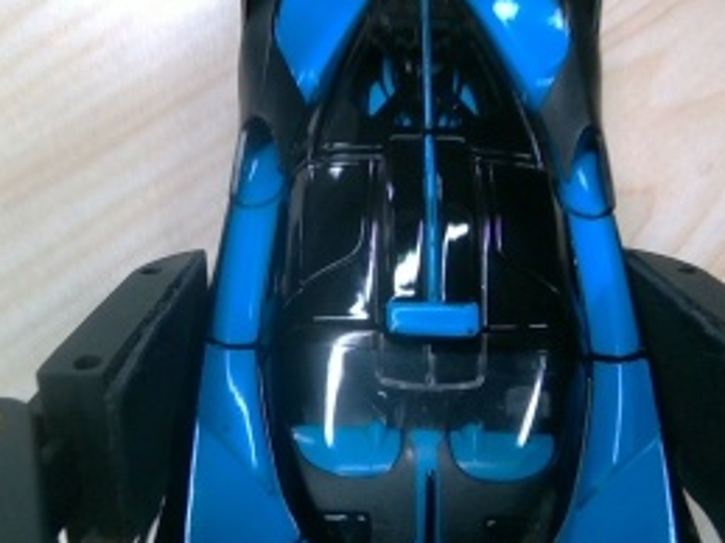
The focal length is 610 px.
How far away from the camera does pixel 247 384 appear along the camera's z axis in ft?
0.262

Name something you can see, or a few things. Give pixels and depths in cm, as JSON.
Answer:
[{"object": "toy car", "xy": [429, 320], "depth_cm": 8.2}]

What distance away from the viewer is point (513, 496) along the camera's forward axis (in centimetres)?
7.7

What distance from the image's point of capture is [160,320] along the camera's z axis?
74mm

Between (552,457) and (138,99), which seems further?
(138,99)

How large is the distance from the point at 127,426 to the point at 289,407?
0.072ft

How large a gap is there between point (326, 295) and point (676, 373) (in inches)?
1.81

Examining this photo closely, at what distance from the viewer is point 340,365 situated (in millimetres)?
81

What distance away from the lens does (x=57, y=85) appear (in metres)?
0.137

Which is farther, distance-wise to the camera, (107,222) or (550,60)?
(107,222)

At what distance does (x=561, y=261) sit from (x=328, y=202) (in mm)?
33

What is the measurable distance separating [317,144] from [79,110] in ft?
0.250

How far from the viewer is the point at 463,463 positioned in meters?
0.078

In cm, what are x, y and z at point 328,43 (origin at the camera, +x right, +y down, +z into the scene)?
(-0.5, -3.4, 8.9)

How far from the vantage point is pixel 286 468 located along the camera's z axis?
0.077 m

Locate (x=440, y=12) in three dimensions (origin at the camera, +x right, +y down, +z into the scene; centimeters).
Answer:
(1.2, -3.9, 9.0)

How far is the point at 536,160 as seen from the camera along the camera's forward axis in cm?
8.7

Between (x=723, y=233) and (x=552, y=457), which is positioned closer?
(x=552, y=457)
